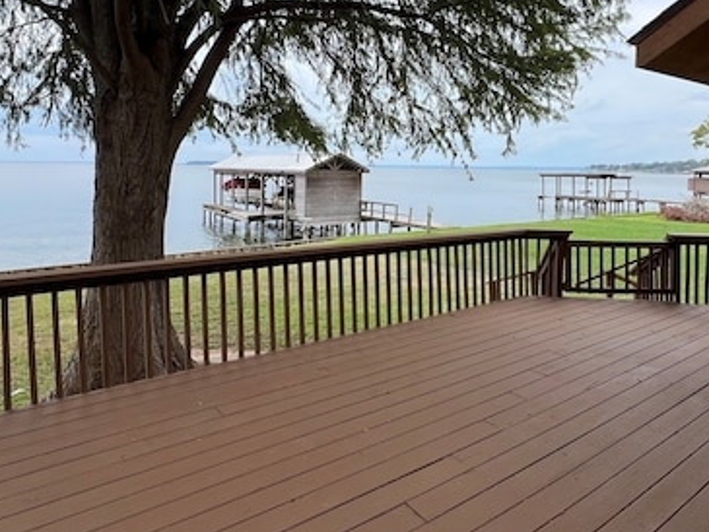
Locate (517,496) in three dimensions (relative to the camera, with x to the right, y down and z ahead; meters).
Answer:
(0.66, 0.90, 2.31)

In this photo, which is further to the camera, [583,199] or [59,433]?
[583,199]

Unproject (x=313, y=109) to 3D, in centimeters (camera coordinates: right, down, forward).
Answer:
(-41, -162, 552)

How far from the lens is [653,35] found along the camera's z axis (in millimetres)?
3249

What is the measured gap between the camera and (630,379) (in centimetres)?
359

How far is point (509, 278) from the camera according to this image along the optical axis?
20.8ft

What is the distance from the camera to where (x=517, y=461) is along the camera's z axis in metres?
2.58

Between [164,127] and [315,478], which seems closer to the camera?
[315,478]

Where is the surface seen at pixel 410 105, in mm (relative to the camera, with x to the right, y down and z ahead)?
(548, -1557, 5121)

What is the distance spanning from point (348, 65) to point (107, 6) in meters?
2.07

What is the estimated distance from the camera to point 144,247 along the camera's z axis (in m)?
4.62

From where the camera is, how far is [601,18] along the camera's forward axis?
4.40m

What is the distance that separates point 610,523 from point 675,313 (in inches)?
156

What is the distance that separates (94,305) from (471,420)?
3.12 meters

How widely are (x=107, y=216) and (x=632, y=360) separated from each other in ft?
13.6

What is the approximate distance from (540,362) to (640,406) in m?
0.86

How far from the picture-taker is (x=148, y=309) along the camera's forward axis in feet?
13.3

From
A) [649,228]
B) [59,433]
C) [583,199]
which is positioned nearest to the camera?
[59,433]

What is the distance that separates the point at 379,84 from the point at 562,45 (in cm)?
170

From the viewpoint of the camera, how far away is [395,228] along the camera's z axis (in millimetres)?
28447

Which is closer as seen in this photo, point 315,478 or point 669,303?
point 315,478

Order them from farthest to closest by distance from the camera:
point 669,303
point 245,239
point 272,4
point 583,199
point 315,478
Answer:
point 583,199 → point 245,239 → point 669,303 → point 272,4 → point 315,478

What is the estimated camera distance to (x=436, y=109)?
16.7ft
